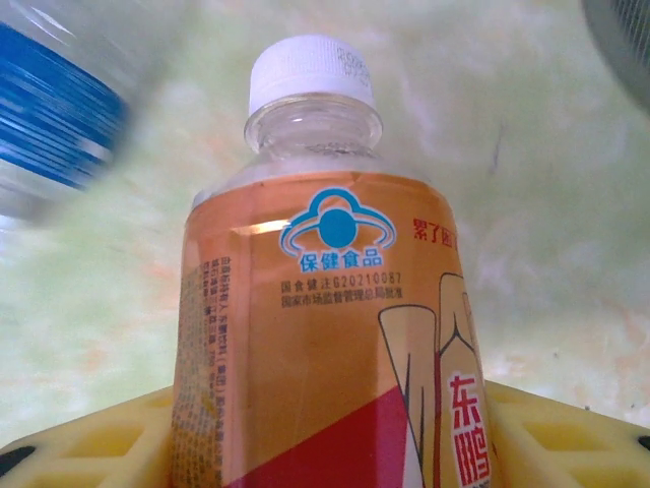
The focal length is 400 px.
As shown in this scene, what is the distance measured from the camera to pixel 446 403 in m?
0.063

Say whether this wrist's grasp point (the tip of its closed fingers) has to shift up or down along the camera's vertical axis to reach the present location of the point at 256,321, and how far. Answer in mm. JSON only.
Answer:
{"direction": "up", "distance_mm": 24}

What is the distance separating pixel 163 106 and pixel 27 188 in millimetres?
83

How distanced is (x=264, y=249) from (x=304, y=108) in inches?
1.56

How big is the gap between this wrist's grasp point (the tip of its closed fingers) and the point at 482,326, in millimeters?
100

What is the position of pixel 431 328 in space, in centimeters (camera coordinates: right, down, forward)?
(1.7, 1.4, 6.5)

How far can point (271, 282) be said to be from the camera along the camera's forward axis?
0.063m

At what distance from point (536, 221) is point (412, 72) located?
0.296 feet

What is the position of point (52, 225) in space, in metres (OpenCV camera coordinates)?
(-0.140, -0.010, 0.199)

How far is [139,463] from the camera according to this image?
0.201ft

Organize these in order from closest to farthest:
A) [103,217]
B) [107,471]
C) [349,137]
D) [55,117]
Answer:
[107,471] → [349,137] → [55,117] → [103,217]

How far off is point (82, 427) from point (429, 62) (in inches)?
7.62

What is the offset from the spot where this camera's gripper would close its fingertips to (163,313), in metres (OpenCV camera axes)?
(-0.079, -0.004, 0.093)

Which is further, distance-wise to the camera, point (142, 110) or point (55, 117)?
point (142, 110)

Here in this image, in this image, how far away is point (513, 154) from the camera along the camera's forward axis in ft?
0.587

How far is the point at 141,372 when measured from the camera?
0.182m

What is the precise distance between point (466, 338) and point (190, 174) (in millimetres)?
163

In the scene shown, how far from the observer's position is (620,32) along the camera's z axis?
168 mm

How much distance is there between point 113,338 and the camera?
186mm

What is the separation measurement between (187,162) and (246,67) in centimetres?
5.7

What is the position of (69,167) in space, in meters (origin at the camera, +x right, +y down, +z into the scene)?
(-0.123, -0.037, 0.186)

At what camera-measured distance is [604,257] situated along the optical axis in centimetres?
16.8

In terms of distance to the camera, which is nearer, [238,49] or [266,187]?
[266,187]

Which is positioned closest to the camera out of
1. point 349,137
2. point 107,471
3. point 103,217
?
point 107,471

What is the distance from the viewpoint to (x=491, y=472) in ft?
0.217

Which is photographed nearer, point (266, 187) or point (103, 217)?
point (266, 187)

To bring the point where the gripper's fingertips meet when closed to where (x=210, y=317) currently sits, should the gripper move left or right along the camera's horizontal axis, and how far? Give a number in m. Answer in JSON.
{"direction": "left", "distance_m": 0.021}
